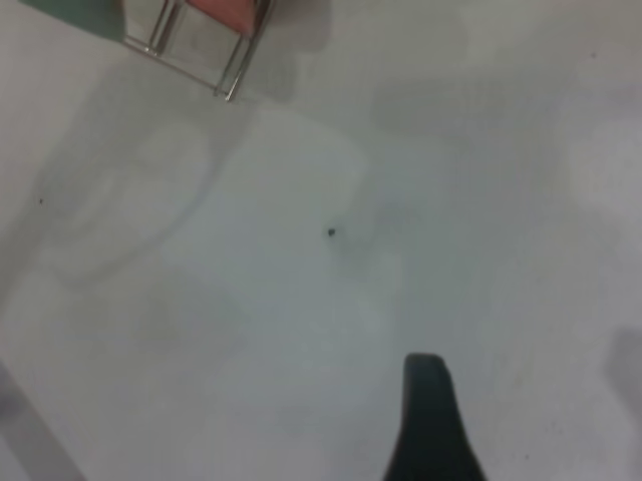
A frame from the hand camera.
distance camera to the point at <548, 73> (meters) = 0.28
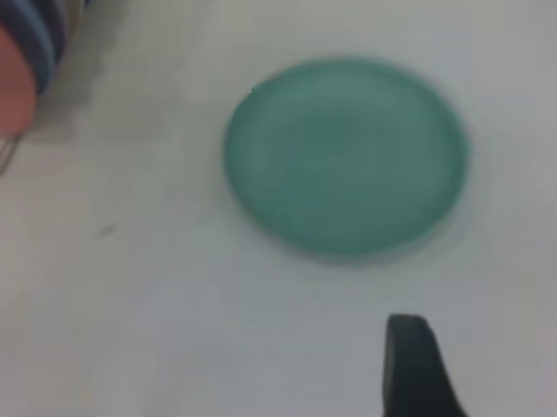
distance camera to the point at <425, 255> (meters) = 0.48
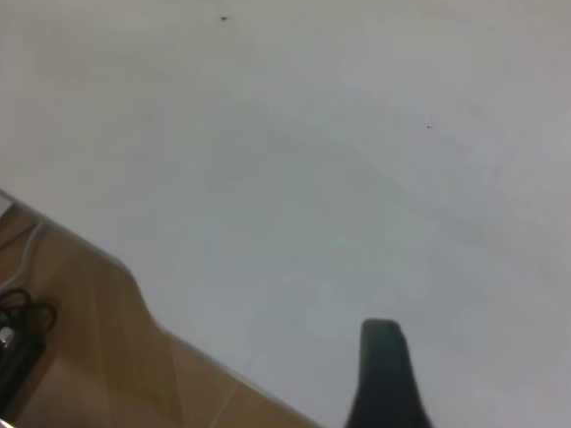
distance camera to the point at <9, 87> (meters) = 0.51
